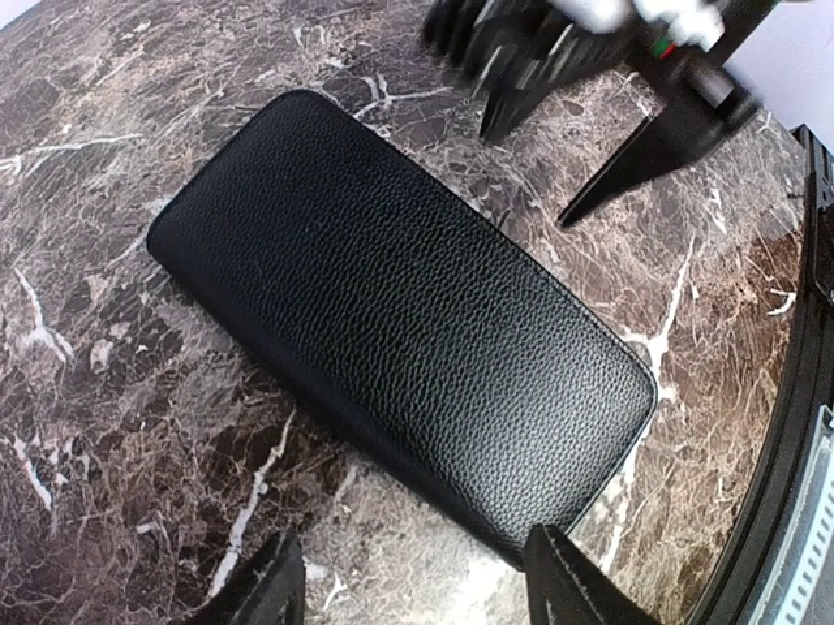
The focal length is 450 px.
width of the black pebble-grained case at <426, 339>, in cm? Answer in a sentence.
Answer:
My estimate is 10.0 centimeters.
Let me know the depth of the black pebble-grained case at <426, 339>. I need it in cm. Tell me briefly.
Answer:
About 16.5 centimeters.
